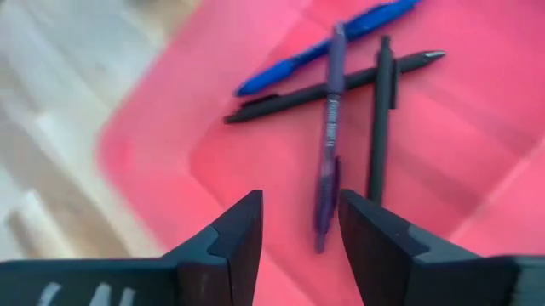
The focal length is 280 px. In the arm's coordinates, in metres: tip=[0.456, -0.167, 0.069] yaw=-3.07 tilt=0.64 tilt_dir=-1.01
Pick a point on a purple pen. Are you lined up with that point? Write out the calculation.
Purple pen: at (328, 181)
Where the gripper would land if it went straight down: (327, 203)
Offset right in the picture: about 0.001 m
Offset up in the picture: about 0.013 m
Picture right, in the arm's axes = (cos(yaw), sin(yaw)) = (cos(-3.07), sin(-3.07)) = (-0.997, -0.072)
Picture up, in the arm's axes = (-sin(yaw), cos(yaw)) = (0.072, -0.997)
Move = offset right * picture right + offset up * picture up = 0.001 * (-0.997, -0.072) + 0.013 * (0.072, -0.997) = (0.000, -0.013) m
New position = tip + move = (0.456, -0.167) + (0.000, -0.013) = (0.456, -0.180) m
Distance to move = sqrt(0.000^2 + (-0.013)^2) = 0.013 m
Lined up (within 0.02 m)? 0.013 < 0.02, so yes
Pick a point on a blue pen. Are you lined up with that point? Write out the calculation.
Blue pen: at (373, 17)
Where the gripper would land if it went straight down: (327, 203)
Offset right in the picture: about 0.032 m
Offset up in the picture: about 0.113 m
Picture right, in the arm's axes = (cos(yaw), sin(yaw)) = (cos(-3.07), sin(-3.07)) = (-0.997, -0.072)
Picture up, in the arm's axes = (-sin(yaw), cos(yaw)) = (0.072, -0.997)
Move = offset right * picture right + offset up * picture up = 0.032 * (-0.997, -0.072) + 0.113 * (0.072, -0.997) = (-0.024, -0.115) m
New position = tip + move = (0.456, -0.167) + (-0.024, -0.115) = (0.432, -0.282) m
Distance to move = sqrt((-0.024)^2 + (-0.115)^2) = 0.117 m
Lined up (within 0.02 m)? 0.117 >= 0.02, so no
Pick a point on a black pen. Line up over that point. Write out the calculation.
Black pen: at (273, 103)
Where the gripper would land if it went straight down: (327, 203)
Offset right in the picture: about -0.034 m
Offset up in the picture: about 0.067 m
Picture right, in the arm's axes = (cos(yaw), sin(yaw)) = (cos(-3.07), sin(-3.07)) = (-0.997, -0.072)
Picture up, in the arm's axes = (-sin(yaw), cos(yaw)) = (0.072, -0.997)
Move = offset right * picture right + offset up * picture up = -0.034 * (-0.997, -0.072) + 0.067 * (0.072, -0.997) = (0.039, -0.064) m
New position = tip + move = (0.456, -0.167) + (0.039, -0.064) = (0.495, -0.231) m
Distance to move = sqrt(0.039^2 + (-0.064)^2) = 0.075 m
Already lined up (within 0.02 m)? 0.075 >= 0.02, so no
